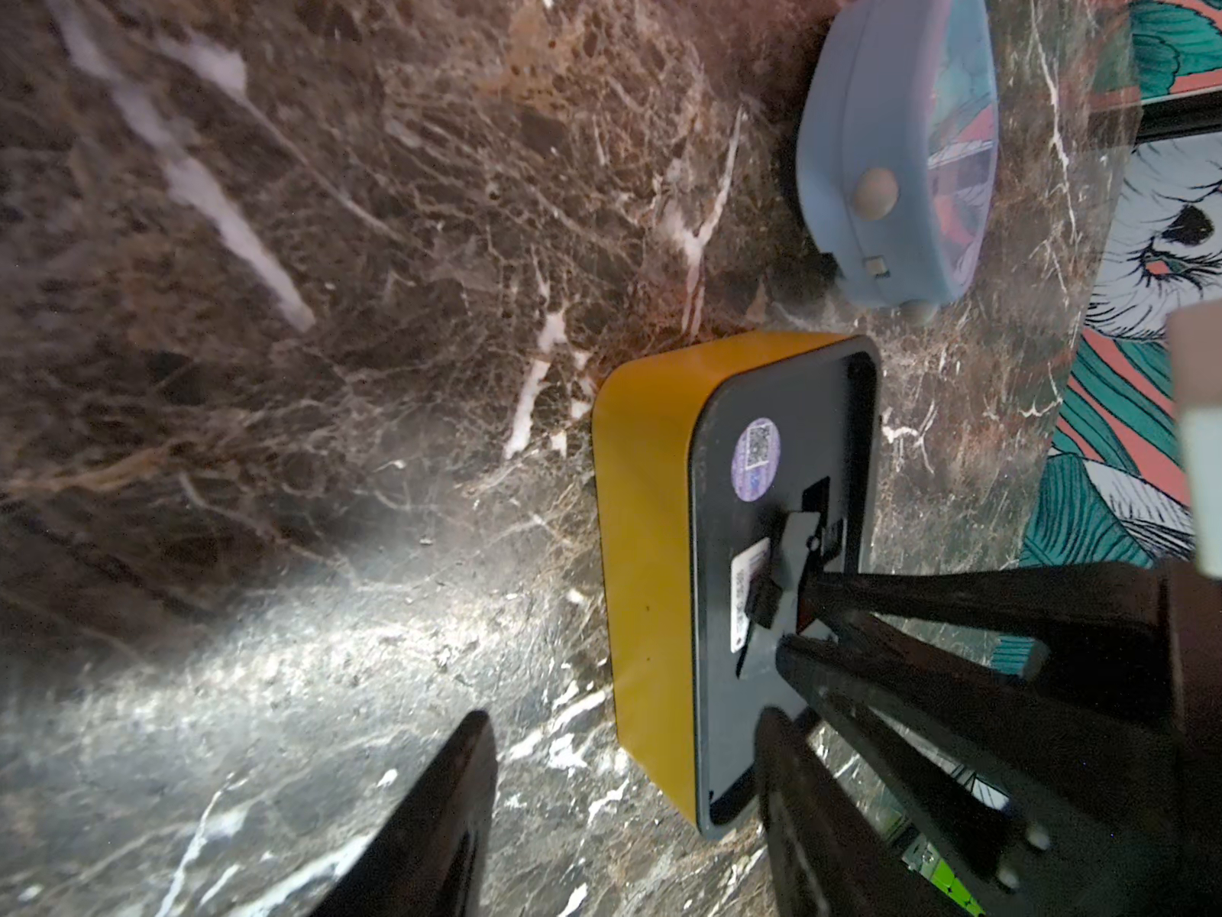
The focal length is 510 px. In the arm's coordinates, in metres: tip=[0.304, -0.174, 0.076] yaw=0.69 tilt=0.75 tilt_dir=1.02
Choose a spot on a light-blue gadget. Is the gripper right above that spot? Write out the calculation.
Light-blue gadget: at (901, 122)
Spot straight below the gripper: (471, 600)
Gap right in the picture: about 0.118 m
Gap up in the picture: about 0.121 m
Picture right, in the arm's axes = (cos(yaw), sin(yaw)) = (cos(0.69), sin(0.69)) = (0.771, 0.637)
Picture up, in the arm's axes = (-sin(yaw), cos(yaw)) = (-0.637, 0.771)
Move = gap right * picture right + gap up * picture up = 0.118 * (0.771, 0.637) + 0.121 * (-0.637, 0.771) = (0.014, 0.168) m
Target = tip + move = (0.304, -0.174) + (0.014, 0.168) = (0.318, -0.006) m
Distance to move = sqrt(0.014^2 + 0.168^2) = 0.169 m
Lined up (within 0.02 m)? 0.169 >= 0.02, so no
